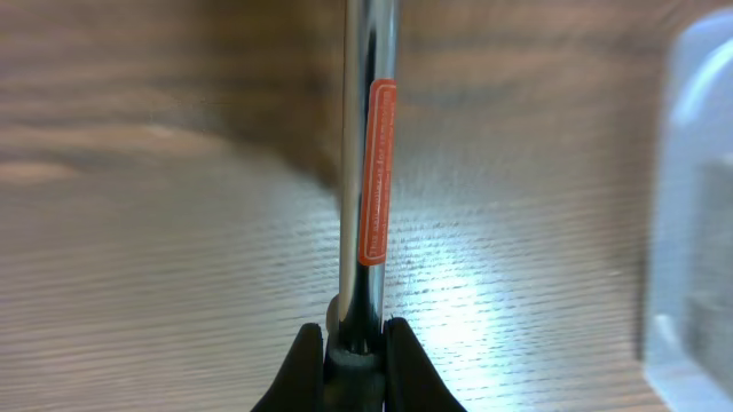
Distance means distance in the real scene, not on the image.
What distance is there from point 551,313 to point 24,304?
0.231 m

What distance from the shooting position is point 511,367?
0.594 feet

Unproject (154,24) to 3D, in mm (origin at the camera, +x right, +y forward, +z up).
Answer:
(-72, 123, 61)

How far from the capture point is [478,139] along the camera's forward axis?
0.464ft

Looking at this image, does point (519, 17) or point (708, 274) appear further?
point (708, 274)

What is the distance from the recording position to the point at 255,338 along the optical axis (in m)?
0.168

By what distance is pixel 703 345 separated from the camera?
0.182 meters

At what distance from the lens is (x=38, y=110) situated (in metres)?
0.130

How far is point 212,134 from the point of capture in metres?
0.136

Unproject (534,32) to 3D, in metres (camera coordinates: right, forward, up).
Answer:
(0.058, 0.129, 0.061)

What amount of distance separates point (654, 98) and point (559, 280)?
8.2cm

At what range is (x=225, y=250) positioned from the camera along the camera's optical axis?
0.499 feet

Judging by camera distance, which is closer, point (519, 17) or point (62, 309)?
point (519, 17)

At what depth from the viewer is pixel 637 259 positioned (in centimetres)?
16.3

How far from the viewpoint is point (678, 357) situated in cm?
18.4

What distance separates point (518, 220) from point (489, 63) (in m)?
0.064

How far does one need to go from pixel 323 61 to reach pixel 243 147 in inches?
1.69

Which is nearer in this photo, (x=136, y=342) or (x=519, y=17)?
(x=519, y=17)

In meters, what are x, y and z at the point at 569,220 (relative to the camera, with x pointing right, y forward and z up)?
(0.084, 0.155, -0.006)

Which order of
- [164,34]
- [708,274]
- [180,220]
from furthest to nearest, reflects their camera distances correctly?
[708,274] > [180,220] > [164,34]

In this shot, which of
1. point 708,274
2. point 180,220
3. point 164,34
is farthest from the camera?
point 708,274

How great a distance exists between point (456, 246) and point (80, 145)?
0.149 metres
